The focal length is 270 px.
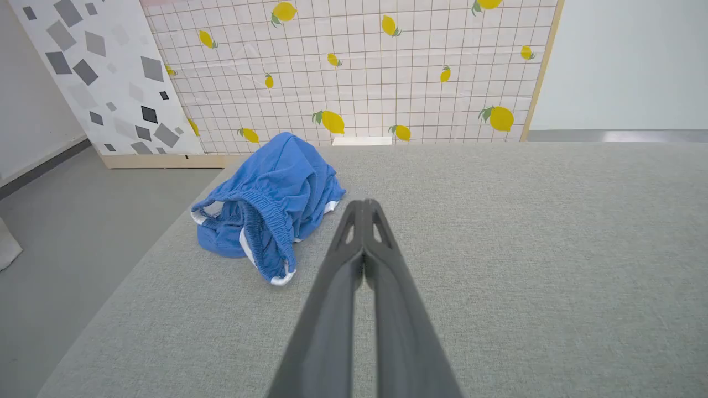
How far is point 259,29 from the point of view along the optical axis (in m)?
0.819

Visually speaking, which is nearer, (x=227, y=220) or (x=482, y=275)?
(x=482, y=275)

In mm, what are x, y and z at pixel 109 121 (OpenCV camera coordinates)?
(-992, -274, 1072)

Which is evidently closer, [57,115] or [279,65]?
[279,65]

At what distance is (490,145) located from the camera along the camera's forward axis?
45.5cm

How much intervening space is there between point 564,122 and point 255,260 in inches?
50.40

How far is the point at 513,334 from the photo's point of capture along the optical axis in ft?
0.673

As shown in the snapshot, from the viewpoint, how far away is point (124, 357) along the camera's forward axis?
0.224m

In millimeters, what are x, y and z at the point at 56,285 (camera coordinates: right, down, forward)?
(-868, 288, 743)

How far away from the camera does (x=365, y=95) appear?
0.908 m

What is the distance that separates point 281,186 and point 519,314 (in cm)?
23.1

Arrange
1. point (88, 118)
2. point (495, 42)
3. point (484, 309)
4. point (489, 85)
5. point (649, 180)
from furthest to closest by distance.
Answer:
point (88, 118)
point (489, 85)
point (495, 42)
point (649, 180)
point (484, 309)

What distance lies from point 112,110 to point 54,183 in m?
0.557

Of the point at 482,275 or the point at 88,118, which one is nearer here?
the point at 482,275

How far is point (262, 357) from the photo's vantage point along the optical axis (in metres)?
0.212

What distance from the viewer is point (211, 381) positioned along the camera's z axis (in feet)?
0.664

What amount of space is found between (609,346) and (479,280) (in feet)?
0.328

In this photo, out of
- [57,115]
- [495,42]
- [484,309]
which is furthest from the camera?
[57,115]

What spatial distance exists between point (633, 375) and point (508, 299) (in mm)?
92

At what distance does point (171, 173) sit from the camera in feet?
3.872

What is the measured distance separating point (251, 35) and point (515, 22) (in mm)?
774

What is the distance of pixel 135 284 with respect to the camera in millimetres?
292

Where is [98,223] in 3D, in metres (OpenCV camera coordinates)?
(-0.922, 0.130, 0.949)
